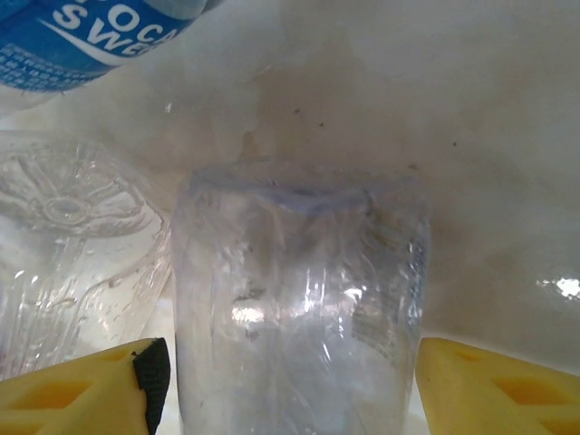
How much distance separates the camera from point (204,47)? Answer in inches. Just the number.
4.1
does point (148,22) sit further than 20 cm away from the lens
no
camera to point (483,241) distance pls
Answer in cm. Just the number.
9.2
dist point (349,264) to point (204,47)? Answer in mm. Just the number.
77
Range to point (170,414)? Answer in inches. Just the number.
5.9
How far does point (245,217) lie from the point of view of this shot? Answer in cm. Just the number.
11.3
